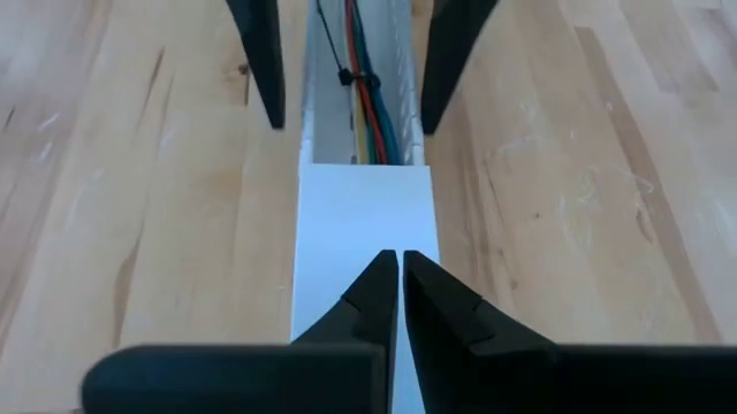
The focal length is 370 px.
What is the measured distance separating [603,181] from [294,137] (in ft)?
0.58

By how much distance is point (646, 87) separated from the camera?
246 mm

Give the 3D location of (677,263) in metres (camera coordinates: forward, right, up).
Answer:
(0.195, 0.163, -0.030)

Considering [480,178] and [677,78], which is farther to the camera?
[677,78]

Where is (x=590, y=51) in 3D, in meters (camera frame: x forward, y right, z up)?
(0.256, 0.153, 0.108)

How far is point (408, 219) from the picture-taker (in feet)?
0.44

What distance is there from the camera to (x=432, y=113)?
157 mm

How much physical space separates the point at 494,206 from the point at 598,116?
0.328 ft

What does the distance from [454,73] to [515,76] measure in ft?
0.37

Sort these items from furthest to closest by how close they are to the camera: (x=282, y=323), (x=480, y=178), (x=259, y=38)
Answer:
1. (x=480, y=178)
2. (x=282, y=323)
3. (x=259, y=38)

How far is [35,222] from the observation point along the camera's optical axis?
0.569ft

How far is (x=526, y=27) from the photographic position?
0.26 m

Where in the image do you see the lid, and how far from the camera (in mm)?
(363,219), 134 mm

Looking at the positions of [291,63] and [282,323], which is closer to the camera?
[282,323]

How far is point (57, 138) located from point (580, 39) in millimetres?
327

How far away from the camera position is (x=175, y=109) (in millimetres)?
206

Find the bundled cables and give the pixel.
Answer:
(363, 79)

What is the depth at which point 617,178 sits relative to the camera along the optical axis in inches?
8.42

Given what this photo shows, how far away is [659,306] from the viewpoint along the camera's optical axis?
7.27 inches
